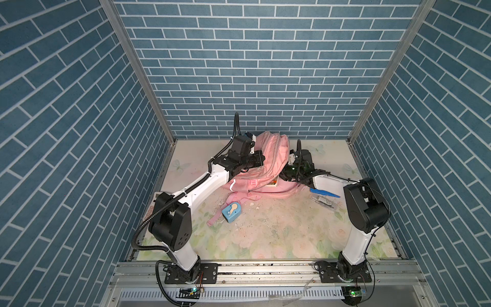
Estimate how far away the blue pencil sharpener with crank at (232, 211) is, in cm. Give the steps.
Edges: (224, 217), (240, 205)
Real size: about 8.8 cm
Apparent size = sqrt((240 - 224)^2 + (217 - 205)^2) = 20 px
Focal length: about 190 px
Distance = focal length * real size / apparent size = 190 * 8.8 / 20 = 83.6 cm
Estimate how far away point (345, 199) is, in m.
0.545
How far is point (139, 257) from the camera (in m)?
0.797
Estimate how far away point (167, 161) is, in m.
1.174
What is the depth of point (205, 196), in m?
0.538
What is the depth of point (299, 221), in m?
0.898
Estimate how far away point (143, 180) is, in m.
0.958
